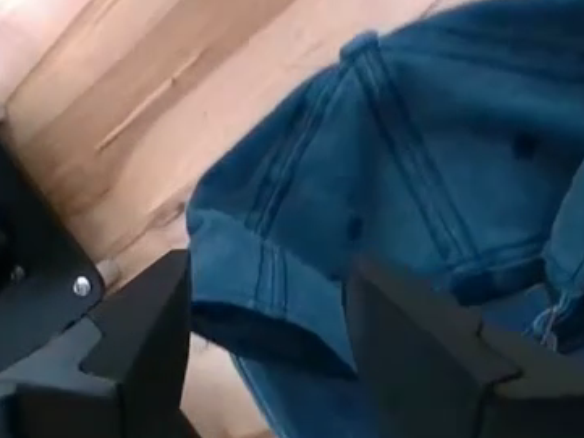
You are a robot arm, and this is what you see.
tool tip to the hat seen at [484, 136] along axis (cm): 10
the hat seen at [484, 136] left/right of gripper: right
